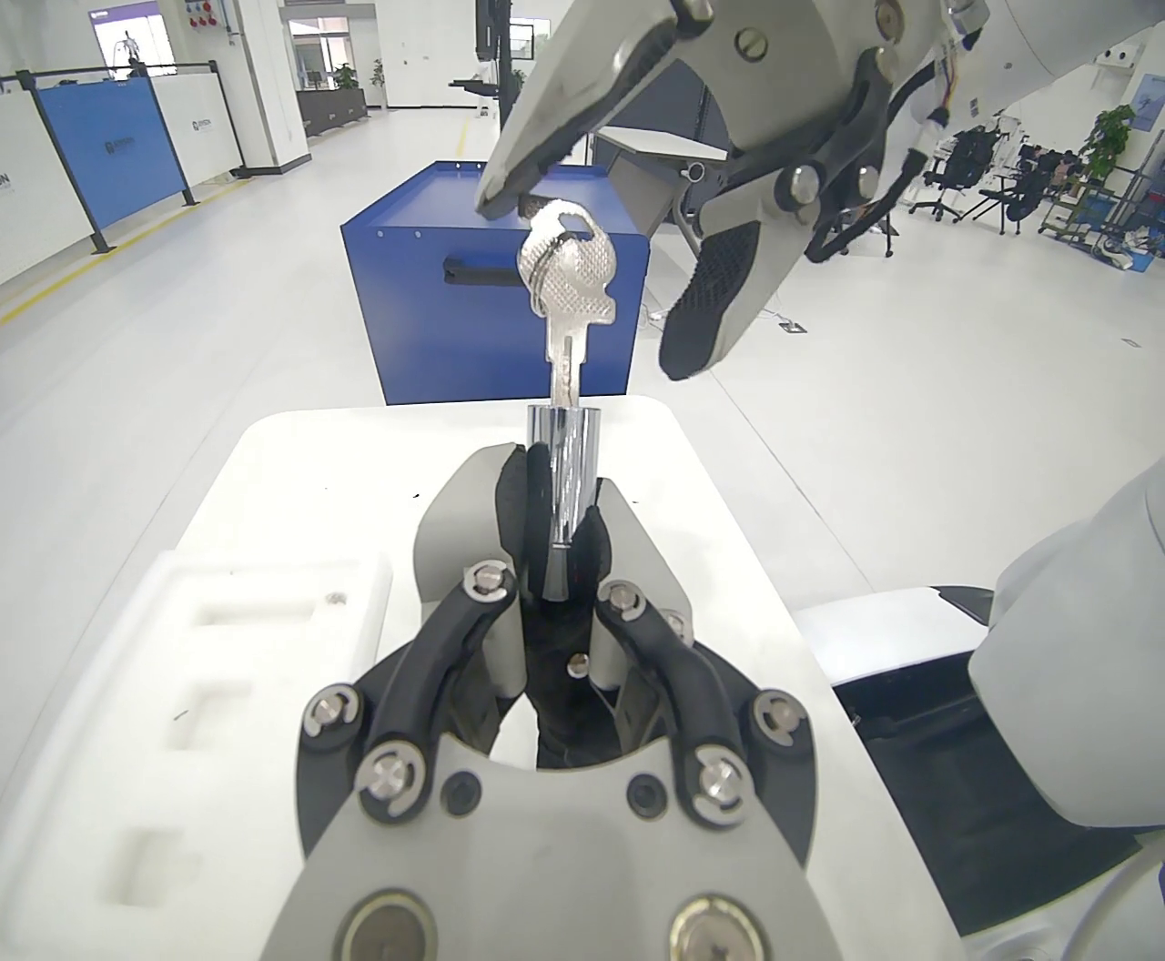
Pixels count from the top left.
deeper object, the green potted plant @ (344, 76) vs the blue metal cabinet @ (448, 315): the green potted plant
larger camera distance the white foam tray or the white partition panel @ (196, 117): the white partition panel
